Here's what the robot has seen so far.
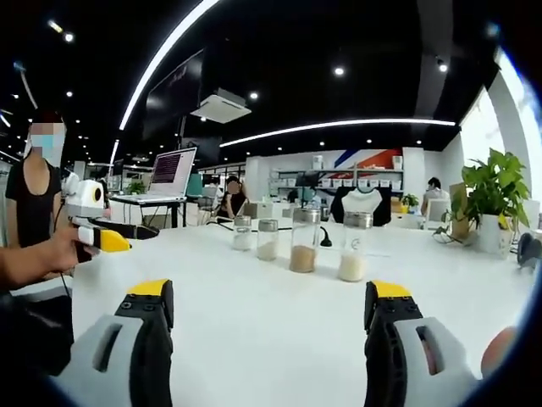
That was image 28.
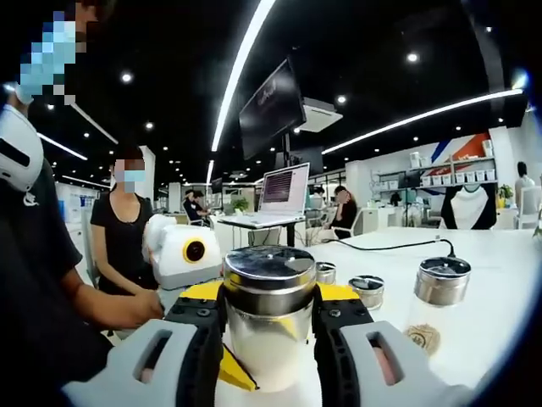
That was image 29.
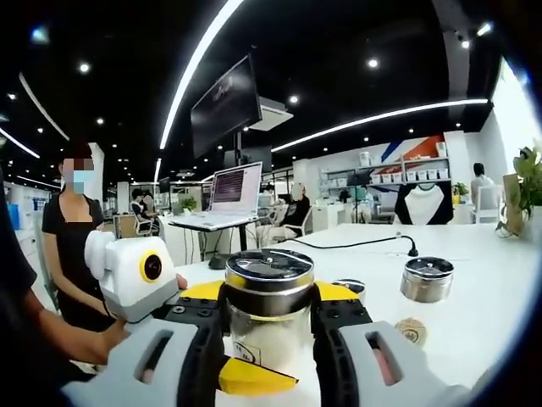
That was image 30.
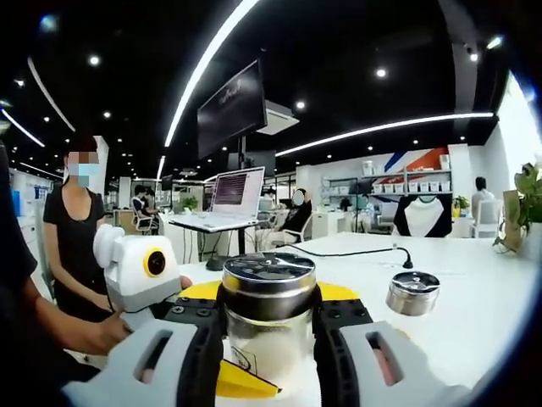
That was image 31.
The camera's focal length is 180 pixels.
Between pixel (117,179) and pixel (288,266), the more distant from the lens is pixel (117,179).
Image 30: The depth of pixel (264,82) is 8ft.
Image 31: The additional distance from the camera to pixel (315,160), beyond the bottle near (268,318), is 18ft.
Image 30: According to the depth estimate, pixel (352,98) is 9ft from the camera.
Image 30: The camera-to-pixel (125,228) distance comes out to 12ft.
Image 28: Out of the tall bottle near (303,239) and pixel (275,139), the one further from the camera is pixel (275,139).
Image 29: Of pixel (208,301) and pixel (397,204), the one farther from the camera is pixel (397,204).
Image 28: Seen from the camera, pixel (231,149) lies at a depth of 18ft.
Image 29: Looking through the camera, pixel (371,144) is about 15ft away.
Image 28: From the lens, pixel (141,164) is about 15ft away.
